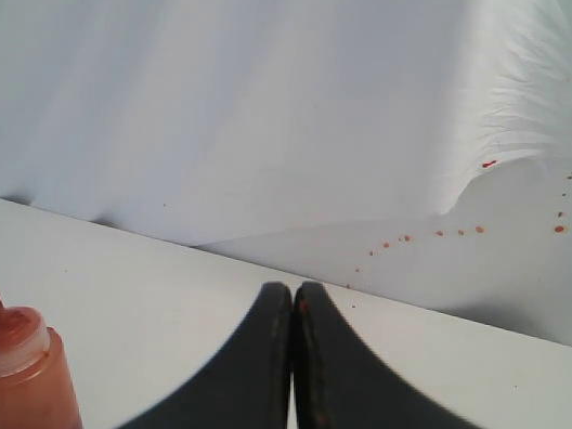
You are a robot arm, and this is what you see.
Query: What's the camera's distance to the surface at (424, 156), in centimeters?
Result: 55.0cm
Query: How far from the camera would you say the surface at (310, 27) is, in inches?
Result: 22.7in
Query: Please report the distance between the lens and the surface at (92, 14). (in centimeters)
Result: 71.4cm
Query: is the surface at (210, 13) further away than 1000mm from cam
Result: no
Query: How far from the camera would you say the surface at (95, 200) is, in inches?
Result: 34.4in
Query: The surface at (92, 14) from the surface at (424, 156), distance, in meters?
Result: 0.482m
